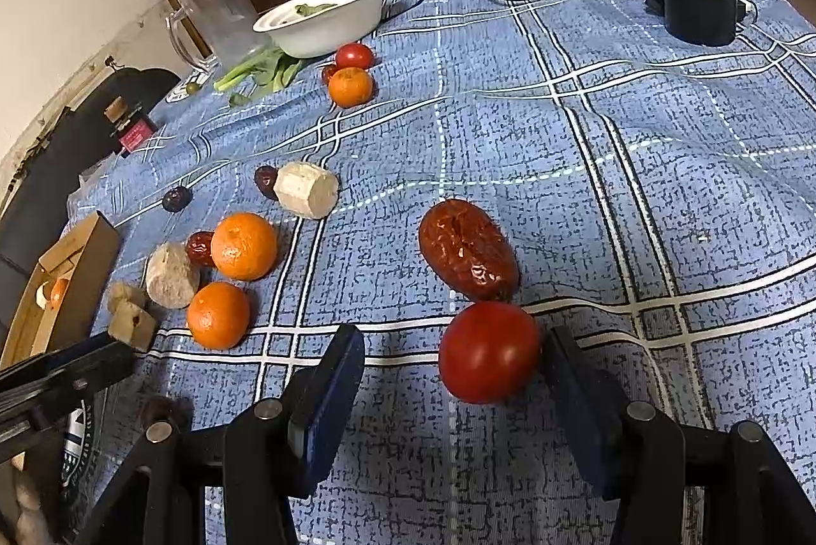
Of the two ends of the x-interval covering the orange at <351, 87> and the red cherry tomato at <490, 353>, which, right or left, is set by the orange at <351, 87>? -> left
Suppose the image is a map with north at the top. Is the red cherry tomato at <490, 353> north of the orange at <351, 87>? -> no
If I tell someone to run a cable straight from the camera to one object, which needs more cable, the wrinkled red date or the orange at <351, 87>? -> the orange
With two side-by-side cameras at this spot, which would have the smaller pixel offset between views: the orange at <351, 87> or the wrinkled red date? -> the orange
